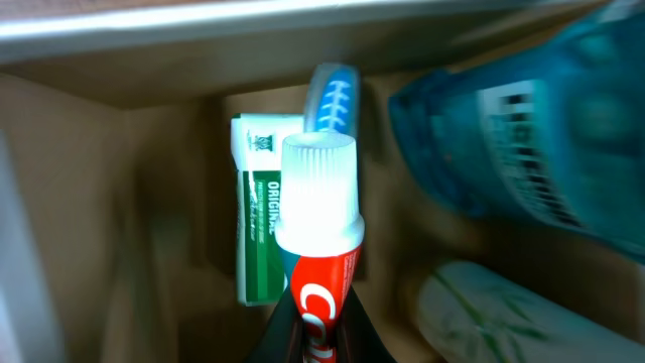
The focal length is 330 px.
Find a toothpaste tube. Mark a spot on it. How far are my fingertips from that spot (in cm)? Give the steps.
Where the fingertips would meet: pixel (320, 298), depth ~ 9.5 cm
Toothpaste tube: pixel (320, 225), depth ~ 6.8 cm
Ahead = object depth - fingertip depth = 6.8 - 9.5 = -2.7 cm
Right of the fingertips ~ 0.0 cm
Down from the fingertips ~ -2.5 cm
Total distance = sqrt(ahead**2 + right**2 + down**2) = sqrt((-2.7)**2 + 0.0**2 + (-2.5)**2) = 3.7 cm
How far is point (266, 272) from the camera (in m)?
0.147
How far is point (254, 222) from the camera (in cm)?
14.4
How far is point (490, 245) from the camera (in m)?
0.191
